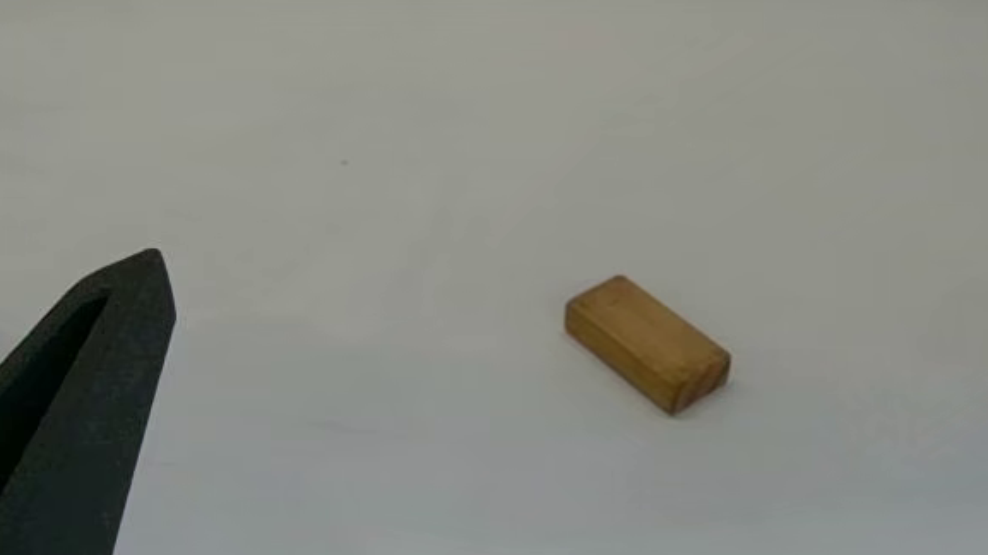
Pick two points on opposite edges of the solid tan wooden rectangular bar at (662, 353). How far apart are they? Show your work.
Physical span ≈ 6.1 cm
Endpoints: (583, 293), (710, 391)
Apparent span = sqrt((710 - 583)^2 + (391 - 293)^2) = 160 px
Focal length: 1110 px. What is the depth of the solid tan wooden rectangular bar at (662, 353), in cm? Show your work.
Distance = focal length * physical span / apparent span = 1110 * 6.1 / 160 = 42.3 cm
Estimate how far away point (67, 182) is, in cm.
51.0
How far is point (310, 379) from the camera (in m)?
0.404
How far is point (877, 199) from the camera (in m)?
0.493
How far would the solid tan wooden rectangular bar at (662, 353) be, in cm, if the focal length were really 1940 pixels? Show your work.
Distance = focal length * physical span / apparent span = 1940 * 6.1 / 160 = 74.0 cm
